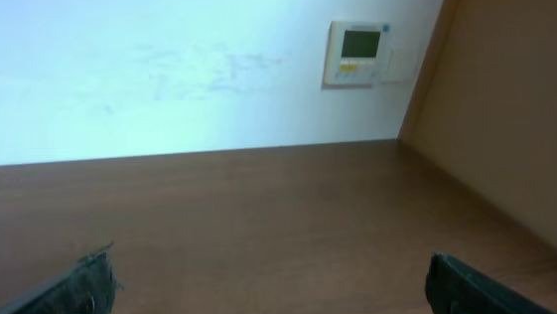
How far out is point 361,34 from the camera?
25.07 inches

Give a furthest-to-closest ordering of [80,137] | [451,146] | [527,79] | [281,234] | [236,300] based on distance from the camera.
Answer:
[451,146]
[80,137]
[527,79]
[281,234]
[236,300]

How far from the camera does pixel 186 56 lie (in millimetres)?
562

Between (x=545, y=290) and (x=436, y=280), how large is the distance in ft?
1.484

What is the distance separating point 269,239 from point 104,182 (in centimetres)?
30.2

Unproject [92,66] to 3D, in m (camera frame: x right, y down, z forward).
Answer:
(-0.309, -0.151, 0.525)

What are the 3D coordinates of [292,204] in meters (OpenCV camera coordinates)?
(0.023, 0.076, 0.526)

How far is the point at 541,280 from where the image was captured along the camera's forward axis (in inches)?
16.76

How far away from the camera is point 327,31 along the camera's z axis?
24.34 inches

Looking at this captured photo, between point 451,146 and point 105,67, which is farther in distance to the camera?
point 451,146

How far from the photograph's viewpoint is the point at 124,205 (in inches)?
19.22

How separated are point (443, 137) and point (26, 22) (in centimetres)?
78.3

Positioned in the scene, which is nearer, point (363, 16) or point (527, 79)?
point (527, 79)

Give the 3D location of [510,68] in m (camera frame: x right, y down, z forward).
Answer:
(0.397, -0.152, 0.549)

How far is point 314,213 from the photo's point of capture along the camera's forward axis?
1.682ft

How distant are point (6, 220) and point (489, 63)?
81.9 cm

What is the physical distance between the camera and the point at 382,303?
373 millimetres

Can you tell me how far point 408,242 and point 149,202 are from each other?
394mm

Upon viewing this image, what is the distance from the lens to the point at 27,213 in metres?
0.455

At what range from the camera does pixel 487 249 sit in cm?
47.0

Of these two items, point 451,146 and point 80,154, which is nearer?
point 80,154

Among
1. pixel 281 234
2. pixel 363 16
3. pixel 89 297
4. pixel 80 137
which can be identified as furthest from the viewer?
pixel 363 16

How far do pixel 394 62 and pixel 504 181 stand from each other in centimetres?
31.3
